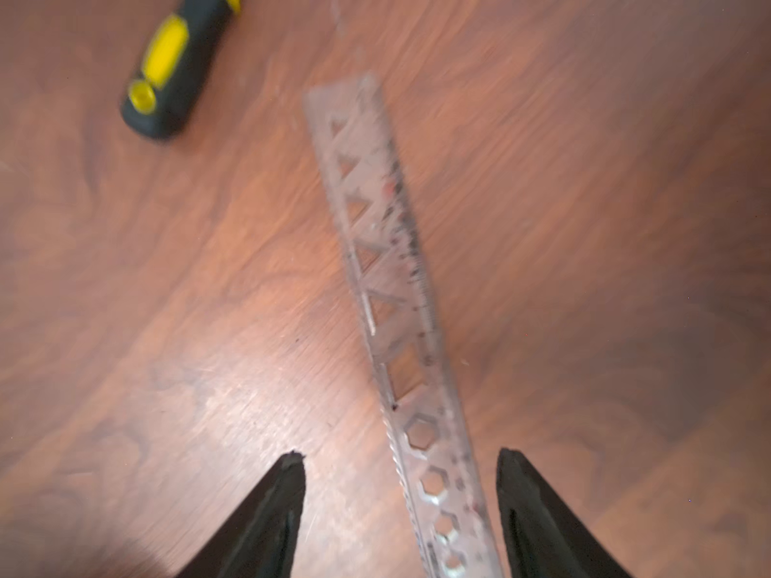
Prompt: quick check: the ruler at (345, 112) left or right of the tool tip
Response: left

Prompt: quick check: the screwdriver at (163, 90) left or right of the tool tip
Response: left

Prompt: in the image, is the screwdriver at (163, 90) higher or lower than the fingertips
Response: higher

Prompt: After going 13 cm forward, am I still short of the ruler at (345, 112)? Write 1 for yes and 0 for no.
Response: 0

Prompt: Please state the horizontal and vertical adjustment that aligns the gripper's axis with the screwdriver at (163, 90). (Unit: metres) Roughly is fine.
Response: 0.09 m left, then 0.09 m up

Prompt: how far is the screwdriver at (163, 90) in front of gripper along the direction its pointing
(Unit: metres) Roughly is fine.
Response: 0.07 m

